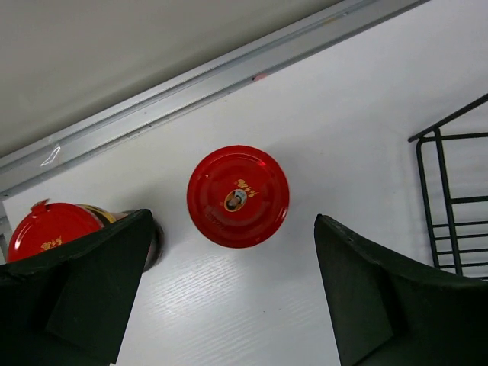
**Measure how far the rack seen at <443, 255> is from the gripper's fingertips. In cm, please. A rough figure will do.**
Approx. 27 centimetres

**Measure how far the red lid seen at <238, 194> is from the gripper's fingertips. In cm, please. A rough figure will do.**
Approx. 4 centimetres

